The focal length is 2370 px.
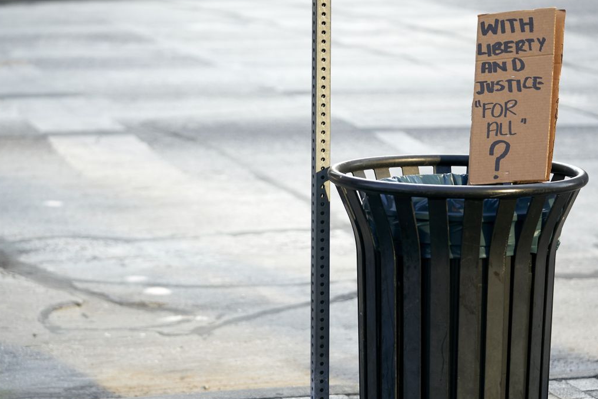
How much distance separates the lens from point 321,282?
9.29 m

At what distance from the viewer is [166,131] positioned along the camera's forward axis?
23.3m

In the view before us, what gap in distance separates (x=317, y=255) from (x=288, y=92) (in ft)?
60.9

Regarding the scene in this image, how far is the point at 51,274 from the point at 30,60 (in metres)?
17.8

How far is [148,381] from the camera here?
11.3 m

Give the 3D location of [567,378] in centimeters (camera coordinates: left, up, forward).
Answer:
(-125, -83, 1101)

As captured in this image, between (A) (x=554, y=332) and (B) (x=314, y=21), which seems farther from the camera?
(A) (x=554, y=332)

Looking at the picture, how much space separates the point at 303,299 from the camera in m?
13.9

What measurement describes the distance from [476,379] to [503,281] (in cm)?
36

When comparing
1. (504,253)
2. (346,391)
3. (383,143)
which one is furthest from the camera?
(383,143)

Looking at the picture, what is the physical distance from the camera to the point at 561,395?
10536 mm

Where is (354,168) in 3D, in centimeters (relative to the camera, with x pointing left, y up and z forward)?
(-21, 12, 899)

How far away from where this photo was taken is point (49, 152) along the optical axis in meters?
21.4

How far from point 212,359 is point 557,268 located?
12.4 ft

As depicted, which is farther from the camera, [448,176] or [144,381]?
[144,381]

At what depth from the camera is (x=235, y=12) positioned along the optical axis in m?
43.9

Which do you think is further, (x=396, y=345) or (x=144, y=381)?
(x=144, y=381)

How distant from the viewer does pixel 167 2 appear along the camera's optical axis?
157 feet

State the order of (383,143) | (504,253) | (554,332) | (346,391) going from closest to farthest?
1. (504,253)
2. (346,391)
3. (554,332)
4. (383,143)

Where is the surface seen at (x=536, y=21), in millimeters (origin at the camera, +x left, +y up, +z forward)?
(-823, 616, 8232)

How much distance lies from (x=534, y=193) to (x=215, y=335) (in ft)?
16.6

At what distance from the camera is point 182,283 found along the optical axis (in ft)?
47.2

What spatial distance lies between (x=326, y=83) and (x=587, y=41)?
2772 centimetres
